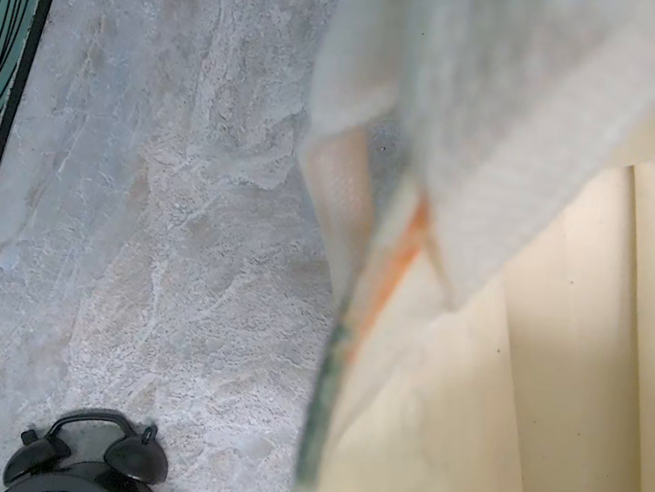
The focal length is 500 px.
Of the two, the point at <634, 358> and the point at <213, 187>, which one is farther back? point at <213, 187>
